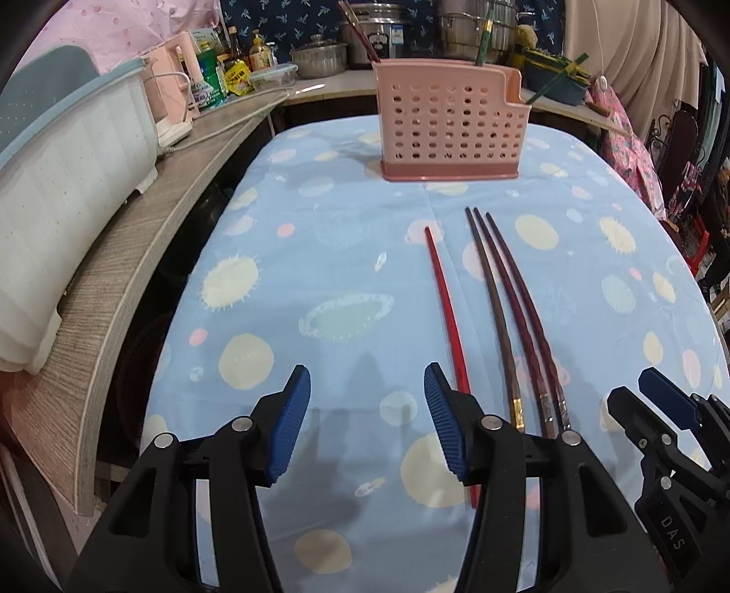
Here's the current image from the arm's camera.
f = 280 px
Query: Determine whether pixel [371, 424] is located at a distance greater than 90 millimeters from the camera.
Result: yep
Query: Determine whether pixel [596, 293] is located at a distance greater than 80 millimeters from the camera.
Result: yep
Query: Determine whether pixel [305, 149] is located at a distance greater than 300 millimeters from the camera.
Result: yep
Query: Determine whether pixel [577, 167] is located at a distance greater than 580 millimeters from the camera.
Result: nope
Query: Determine whether pixel [562, 163] is located at a distance greater than 200 millimeters from the camera.
Result: yep
Query: Determine whether pixel [520, 408] is located at a distance greater than 70 millimeters from the camera.
Result: yep
